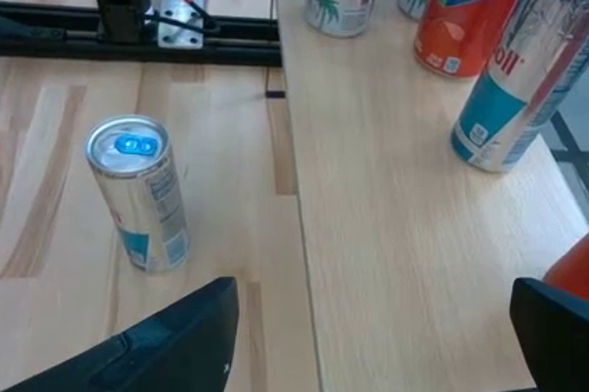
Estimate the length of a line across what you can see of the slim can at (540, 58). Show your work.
Actual size ≈ 5.1 cm
Edge pixels: (502, 31), (574, 83)
Size in the image = √((574 − 502)² + (83 − 31)²) = 89 px
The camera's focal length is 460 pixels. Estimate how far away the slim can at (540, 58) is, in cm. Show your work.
Distance = focal length × actual size / size in the image = 460 × 5.1 / 89 = 26.4 cm
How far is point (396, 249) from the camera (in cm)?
27.1
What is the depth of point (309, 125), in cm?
31.8
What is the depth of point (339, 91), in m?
0.34
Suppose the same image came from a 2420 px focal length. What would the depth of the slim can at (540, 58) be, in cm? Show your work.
Distance = focal length × actual size / size in the image = 2420 × 5.1 / 89 = 138.7 cm
